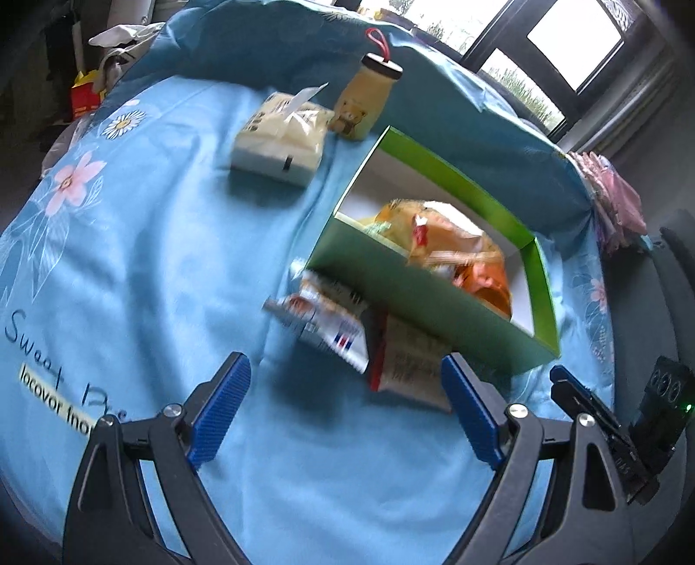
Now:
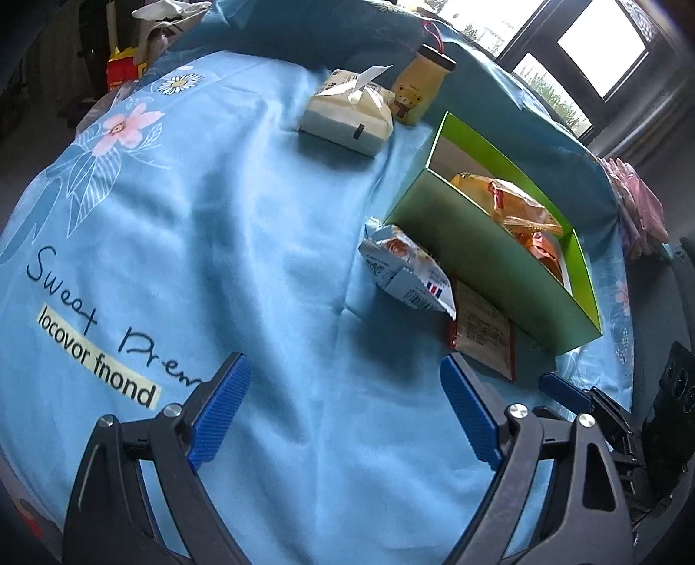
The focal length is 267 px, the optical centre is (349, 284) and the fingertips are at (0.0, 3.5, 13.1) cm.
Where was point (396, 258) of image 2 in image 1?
[299, 317]
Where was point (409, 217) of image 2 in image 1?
[327, 260]
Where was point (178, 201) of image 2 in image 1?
[115, 265]
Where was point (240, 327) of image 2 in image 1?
[167, 387]
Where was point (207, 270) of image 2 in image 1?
[141, 334]
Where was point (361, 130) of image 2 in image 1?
[289, 162]
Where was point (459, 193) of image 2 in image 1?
[373, 238]
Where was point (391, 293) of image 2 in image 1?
[306, 342]
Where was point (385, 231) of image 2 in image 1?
[298, 282]
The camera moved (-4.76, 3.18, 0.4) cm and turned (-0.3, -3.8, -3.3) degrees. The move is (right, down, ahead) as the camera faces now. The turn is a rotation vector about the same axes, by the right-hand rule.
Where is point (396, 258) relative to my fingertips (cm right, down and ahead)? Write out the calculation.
Same point in image 1: (299, 317)
Lens distortion: small
Corrected for the turn = (299, 317) rotated by (0.3, 3.8, 3.3) degrees = (315, 313)
Parallax in x = 315 - 396 = -81 px
Pixels from centre = 315 - 349 = -34 px
Depth = (focal length * move right - pixels from centre * move ahead) / parallax = (267 * (-4.76) - (-34) * 0.4) / (-81) = (-1270.92 - (-13.6)) / (-81) = -1257.32 / (-81) = 15.5 cm
Right of the camera = (x - centre x) * depth / focal length = (396 - 349) * 15.5 / 267 = 2.7 cm
Down from the camera = (y - centre y) * depth / focal length = (258 - 284) * 15.5 / 267 = -1.5 cm
From the fingertips = (right, down, depth) - fingertips = (2.7, -1.5, 15.5) - (0.0, 3.5, 13.1) = (2.7, -5.0, 2.4) cm
Between the fingers? no
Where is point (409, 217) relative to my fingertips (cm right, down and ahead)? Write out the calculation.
Same point in image 1: (327, 260)
Lens distortion: small
Corrected for the turn = (327, 260) rotated by (0.3, 3.8, 3.3) degrees = (346, 258)
Parallax in x = 346 - 409 = -63 px
Pixels from centre = 346 - 349 = -3 px
Depth = (focal length * move right - pixels from centre * move ahead) / parallax = (267 * (-4.76) - (-3) * 0.4) / (-63) = (-1270.92 - (-1.2)) / (-63) = -1269.72 / (-63) = 20.2 cm
Right of the camera ≈ 4.7 cm
Down from the camera ≈ -5.3 cm
From the fingertips = (right, down, depth) - fingertips = (4.7, -5.3, 20.2) - (0.0, 3.5, 13.1) = (4.7, -8.8, 7.1) cm
Between the fingers? no
